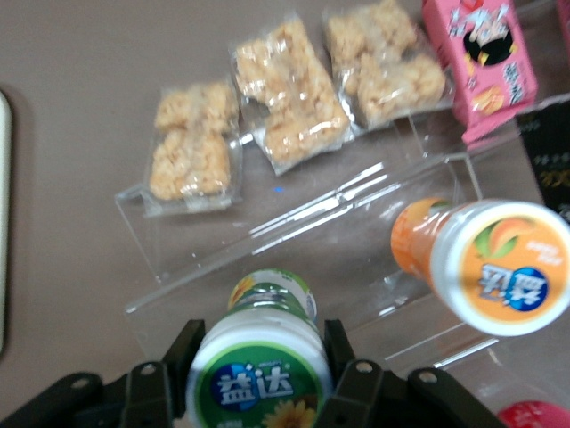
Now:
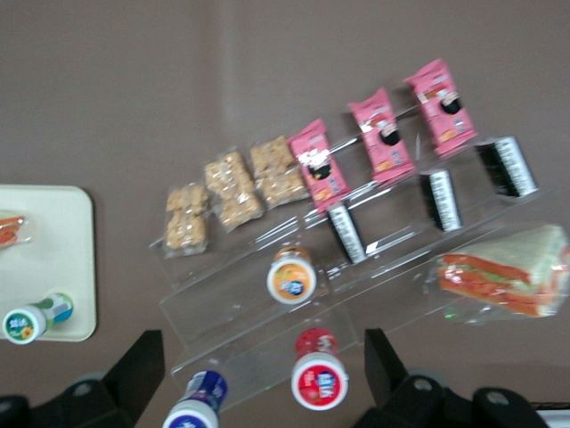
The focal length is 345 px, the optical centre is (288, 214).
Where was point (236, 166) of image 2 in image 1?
[300, 46]
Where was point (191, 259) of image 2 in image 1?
[198, 226]
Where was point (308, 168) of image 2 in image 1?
[465, 41]
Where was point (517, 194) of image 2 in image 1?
out of view
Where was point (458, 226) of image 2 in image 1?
out of view
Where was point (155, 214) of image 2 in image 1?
[131, 141]
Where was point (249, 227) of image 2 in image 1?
[309, 175]
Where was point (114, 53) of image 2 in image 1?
out of view
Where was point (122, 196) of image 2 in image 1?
[70, 103]
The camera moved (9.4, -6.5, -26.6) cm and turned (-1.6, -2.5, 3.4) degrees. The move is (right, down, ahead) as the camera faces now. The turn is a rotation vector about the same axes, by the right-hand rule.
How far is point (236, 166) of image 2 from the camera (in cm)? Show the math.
Match in image 1: (300, 46)
Lens distortion: small
Corrected for the turn = (300, 46) rotated by (1.6, 2.5, -3.4) degrees = (305, 33)
Parallax in y = 33 − 166 = -133 px
Pixels from centre = 33 − 214 = -181 px
Depth = (focal length × move down − pixels from centre × move ahead) / parallax = (345 × (-6.5) − (-181) × (-26.6)) / (-133) = (-2242.5 − 4814.6) / (-133) = -7057.1 / (-133) = 53.1 cm
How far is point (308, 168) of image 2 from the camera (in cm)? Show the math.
Match in image 1: (465, 41)
Lens distortion: small
Corrected for the turn = (465, 41) rotated by (1.6, 2.5, -3.4) degrees = (476, 13)
Parallax in x = 476 − 308 = 168 px
Pixels from centre = 476 − 288 = 188 px
Depth = (focal length × move right − pixels from centre × move ahead) / parallax = (345 × 9.4 − 188 × (-26.6)) / 168 = (3243 − (-5000.8)) / 168 = 8243.8 / 168 = 49.1 cm
